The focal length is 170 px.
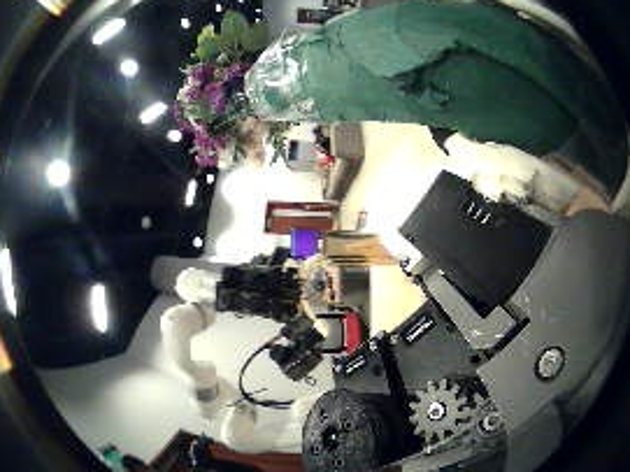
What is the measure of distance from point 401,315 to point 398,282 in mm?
121

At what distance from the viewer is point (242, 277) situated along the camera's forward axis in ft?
1.049

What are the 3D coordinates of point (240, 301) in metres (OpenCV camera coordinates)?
(-0.138, 0.121, 0.304)

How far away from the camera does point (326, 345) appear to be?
1.833 meters

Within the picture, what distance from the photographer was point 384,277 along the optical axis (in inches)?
28.69

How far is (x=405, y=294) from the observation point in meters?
0.559

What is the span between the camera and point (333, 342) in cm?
184.0

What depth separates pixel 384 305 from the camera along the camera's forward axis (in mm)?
703

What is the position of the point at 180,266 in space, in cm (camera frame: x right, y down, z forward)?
(-225.9, 53.1, 251.2)

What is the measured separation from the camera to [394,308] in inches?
24.41

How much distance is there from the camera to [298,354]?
0.257m

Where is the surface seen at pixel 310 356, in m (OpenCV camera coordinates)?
(-0.009, 0.198, 0.256)

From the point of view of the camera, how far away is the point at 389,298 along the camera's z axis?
2.189 ft

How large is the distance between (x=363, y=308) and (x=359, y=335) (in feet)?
2.844
